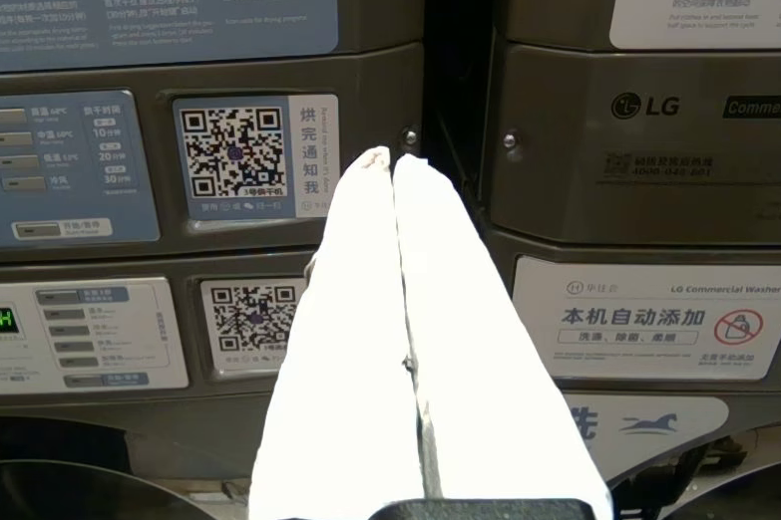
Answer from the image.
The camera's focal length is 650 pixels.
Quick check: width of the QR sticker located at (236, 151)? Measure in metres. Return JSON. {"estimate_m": 0.100}
